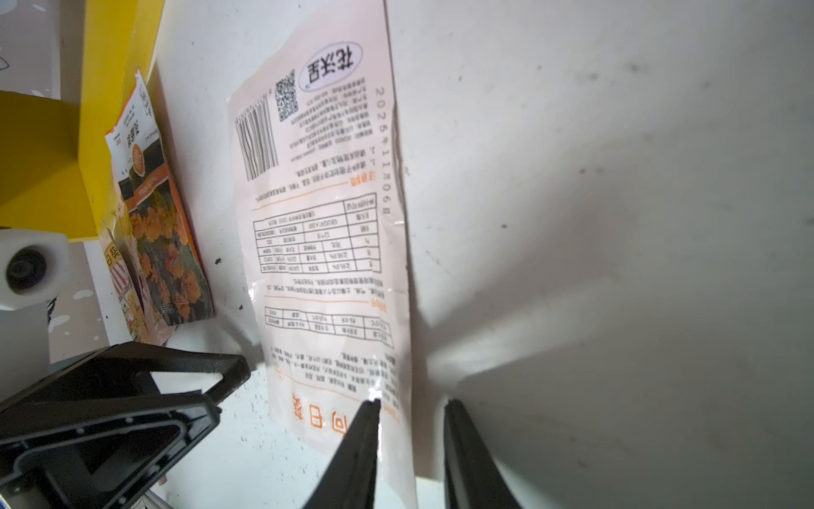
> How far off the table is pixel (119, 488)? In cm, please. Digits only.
6.6
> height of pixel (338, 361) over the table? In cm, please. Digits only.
0.0
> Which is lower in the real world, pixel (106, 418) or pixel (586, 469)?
pixel (586, 469)
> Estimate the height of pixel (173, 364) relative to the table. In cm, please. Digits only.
3.3
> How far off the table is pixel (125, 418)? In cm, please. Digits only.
6.0
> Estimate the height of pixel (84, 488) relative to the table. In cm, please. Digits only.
7.6
